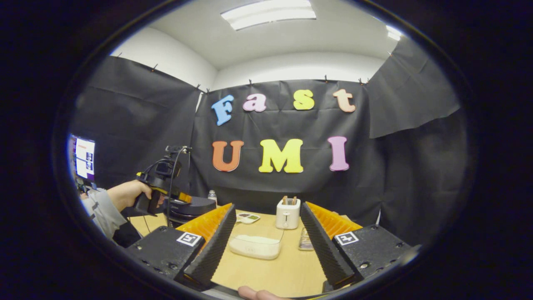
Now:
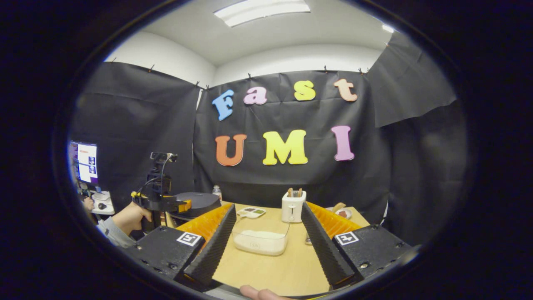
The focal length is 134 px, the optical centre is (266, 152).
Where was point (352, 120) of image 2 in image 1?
[349, 131]
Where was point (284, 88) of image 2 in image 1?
[283, 96]
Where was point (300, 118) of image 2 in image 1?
[297, 127]
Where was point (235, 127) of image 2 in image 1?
[233, 133]
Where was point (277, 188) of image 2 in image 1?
[271, 196]
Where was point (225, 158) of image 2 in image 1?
[221, 163]
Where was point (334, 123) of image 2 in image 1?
[331, 134]
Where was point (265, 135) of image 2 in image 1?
[262, 142]
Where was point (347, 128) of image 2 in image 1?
[343, 139]
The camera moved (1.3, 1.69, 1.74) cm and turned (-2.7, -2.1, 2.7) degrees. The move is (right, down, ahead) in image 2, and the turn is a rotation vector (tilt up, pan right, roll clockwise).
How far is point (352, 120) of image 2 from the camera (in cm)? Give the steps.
Match in image 1: (349, 131)
Lens distortion: too large to triangulate
Depth ~ 93.2 cm
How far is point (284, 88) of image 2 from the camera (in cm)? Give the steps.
Match in image 1: (283, 96)
Lens distortion: too large to triangulate
Depth ~ 115.7 cm
